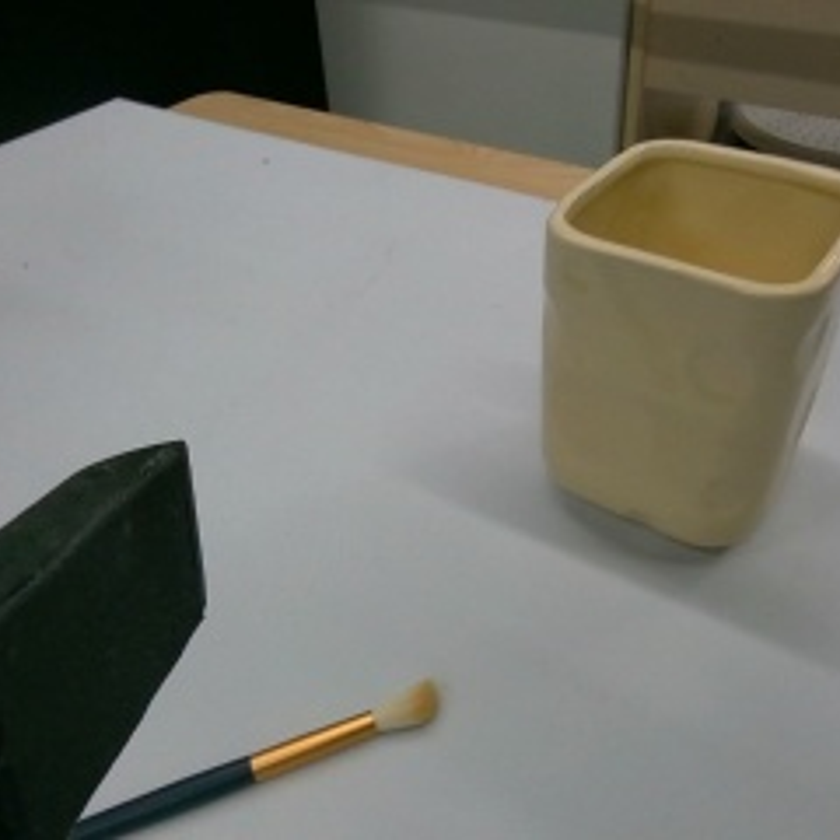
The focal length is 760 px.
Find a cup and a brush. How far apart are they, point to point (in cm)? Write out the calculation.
Cup: pixel (708, 236), depth: about 26.7 cm
Brush: pixel (411, 708), depth: about 21.7 cm
Difference in the image plane: about 17.8 cm
Depth difference = 26.7 - 21.7 = 5.0 cm
Straight-line distance = sqrt(difference in the image plane^2 + depth difference^2) = sqrt(17.8^2 + 5.0^2) = 18.5 cm
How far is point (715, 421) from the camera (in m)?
0.216
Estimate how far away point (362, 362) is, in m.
0.349
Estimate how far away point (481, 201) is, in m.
0.469
